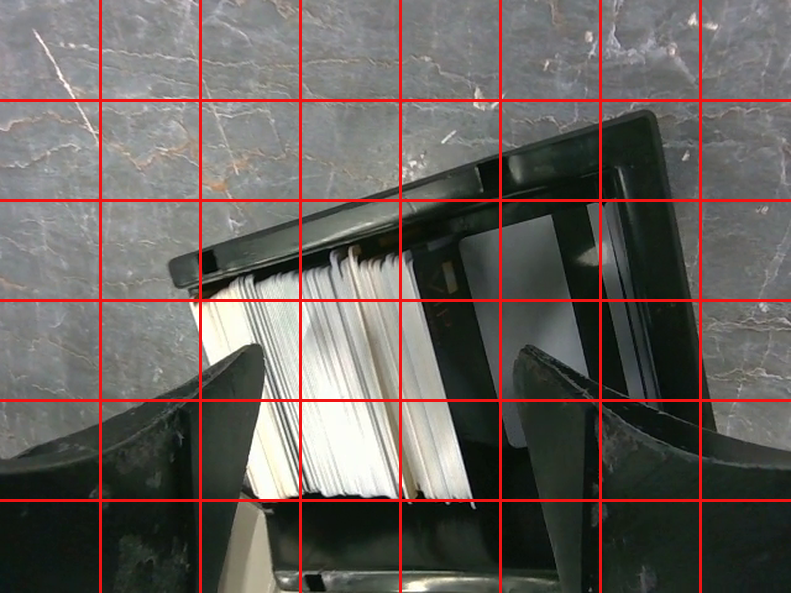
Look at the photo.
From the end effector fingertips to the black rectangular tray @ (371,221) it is four centimetres.
